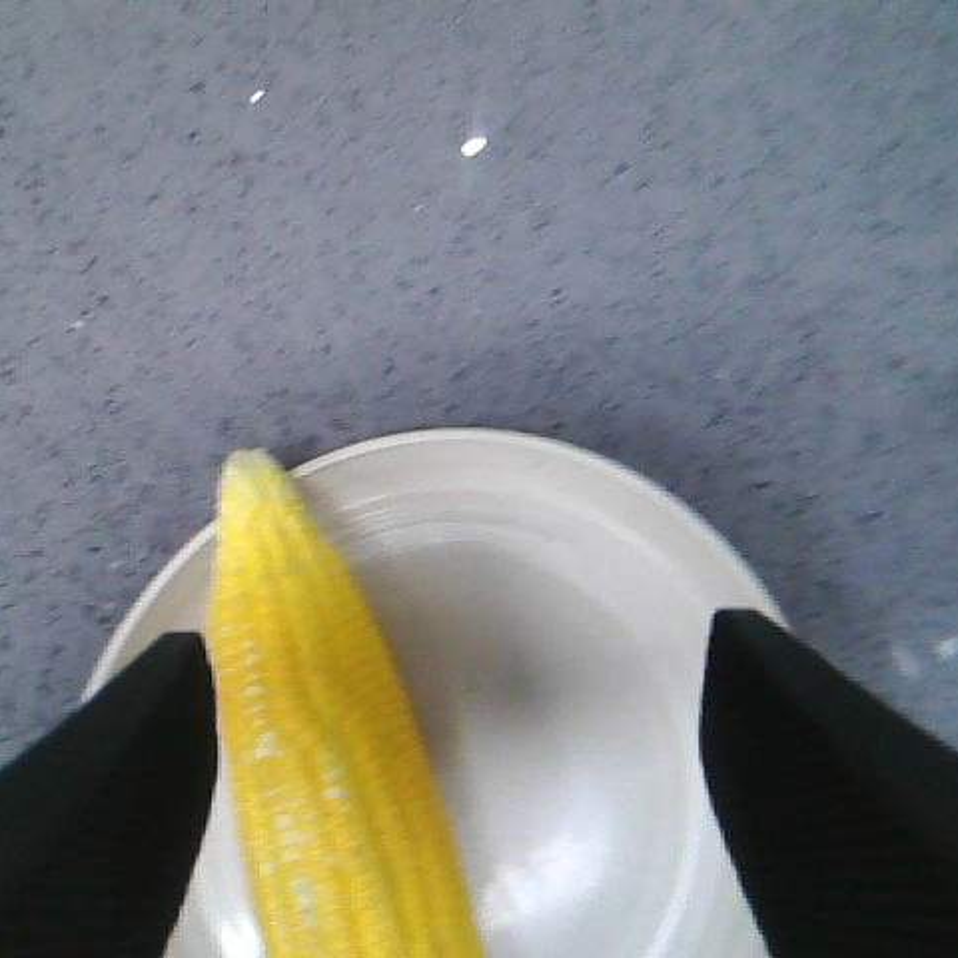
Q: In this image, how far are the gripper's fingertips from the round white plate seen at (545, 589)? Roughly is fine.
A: It measures 6 inches.
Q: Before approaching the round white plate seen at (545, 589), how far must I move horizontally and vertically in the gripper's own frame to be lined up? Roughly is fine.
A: It's 1 inch to the right and 3 inches down.
